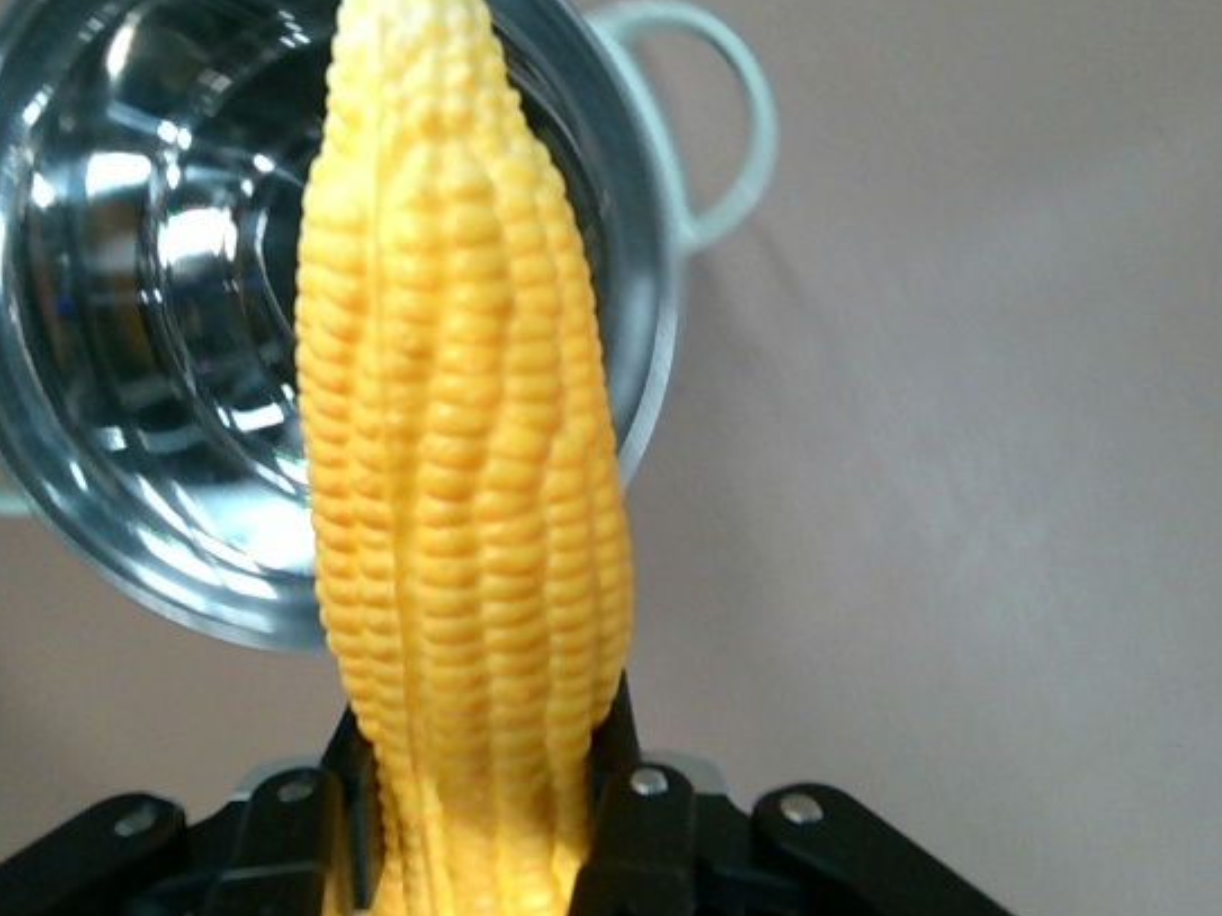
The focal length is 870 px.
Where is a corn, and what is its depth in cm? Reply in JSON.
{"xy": [473, 557], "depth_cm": 11.7}
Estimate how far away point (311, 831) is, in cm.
10.6
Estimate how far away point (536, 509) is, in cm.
11.9
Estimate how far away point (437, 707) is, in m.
0.121
